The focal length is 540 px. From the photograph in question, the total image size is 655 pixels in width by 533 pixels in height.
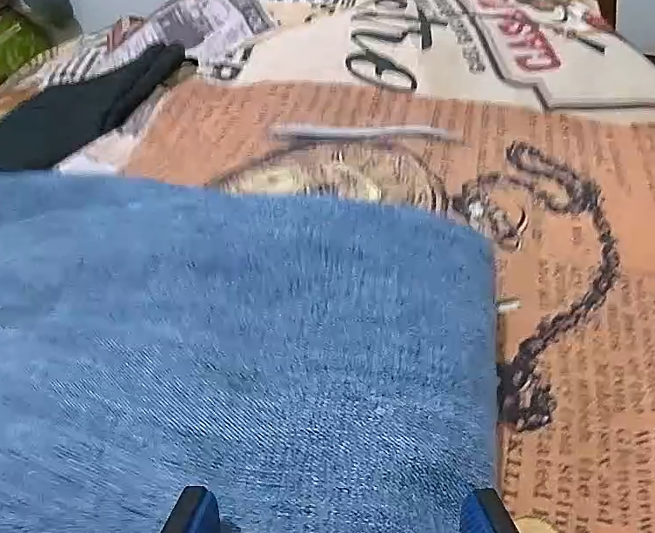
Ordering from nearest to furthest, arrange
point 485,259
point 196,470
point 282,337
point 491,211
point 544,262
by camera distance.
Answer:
1. point 196,470
2. point 282,337
3. point 485,259
4. point 544,262
5. point 491,211

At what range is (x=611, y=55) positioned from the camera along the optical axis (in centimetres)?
39.5

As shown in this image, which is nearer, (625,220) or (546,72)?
(625,220)

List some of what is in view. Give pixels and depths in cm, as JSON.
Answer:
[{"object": "bed", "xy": [654, 315], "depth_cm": 22.0}]

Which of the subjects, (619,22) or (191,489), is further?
(619,22)

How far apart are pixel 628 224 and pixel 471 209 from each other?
91mm

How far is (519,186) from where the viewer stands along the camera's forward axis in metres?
0.303

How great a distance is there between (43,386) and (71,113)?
39.3cm

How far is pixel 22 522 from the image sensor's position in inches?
4.46

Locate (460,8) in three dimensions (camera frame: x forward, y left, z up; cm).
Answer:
(45.1, -11.9, 24.5)

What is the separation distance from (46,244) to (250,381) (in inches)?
4.70

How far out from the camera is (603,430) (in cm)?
17.7

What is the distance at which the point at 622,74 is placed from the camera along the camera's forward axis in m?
0.380

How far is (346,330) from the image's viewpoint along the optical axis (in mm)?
155

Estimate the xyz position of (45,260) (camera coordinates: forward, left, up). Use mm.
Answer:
(193, 111, 6)

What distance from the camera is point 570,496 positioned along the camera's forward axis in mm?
155

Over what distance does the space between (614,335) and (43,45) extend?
2.031 m

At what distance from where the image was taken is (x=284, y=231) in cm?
18.0
